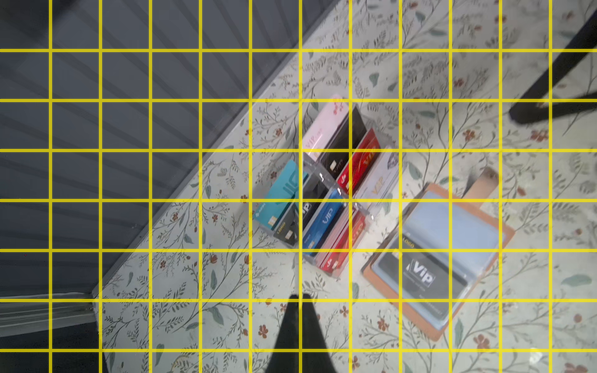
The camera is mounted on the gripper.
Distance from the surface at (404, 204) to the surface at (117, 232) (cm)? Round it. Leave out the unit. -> 60
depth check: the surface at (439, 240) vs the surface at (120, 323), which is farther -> surface at (120, 323)
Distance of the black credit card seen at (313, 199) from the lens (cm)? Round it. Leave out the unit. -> 29
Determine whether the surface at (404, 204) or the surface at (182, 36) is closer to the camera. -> surface at (404, 204)
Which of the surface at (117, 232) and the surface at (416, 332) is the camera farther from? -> surface at (117, 232)
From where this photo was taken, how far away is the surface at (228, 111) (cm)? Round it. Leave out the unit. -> 51
